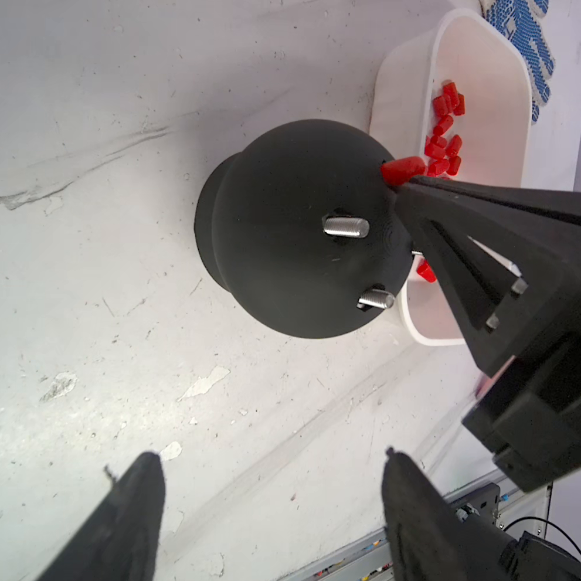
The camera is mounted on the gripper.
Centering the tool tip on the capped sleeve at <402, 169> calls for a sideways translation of 5.7 centimetres right.
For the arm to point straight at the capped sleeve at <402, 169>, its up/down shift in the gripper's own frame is 3.7 centimetres up.
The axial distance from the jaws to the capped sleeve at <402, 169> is 11.9 centimetres.
